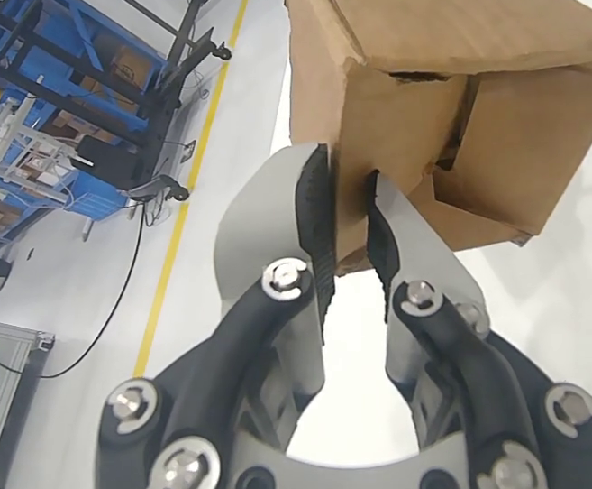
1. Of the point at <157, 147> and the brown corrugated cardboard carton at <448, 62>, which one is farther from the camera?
The point at <157, 147>
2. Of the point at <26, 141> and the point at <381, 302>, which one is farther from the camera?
The point at <26, 141>
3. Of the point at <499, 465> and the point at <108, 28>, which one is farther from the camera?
The point at <108, 28>
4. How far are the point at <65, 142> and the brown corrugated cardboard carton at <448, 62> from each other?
~2.76 m
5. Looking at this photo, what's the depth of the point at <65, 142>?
~2.47 m
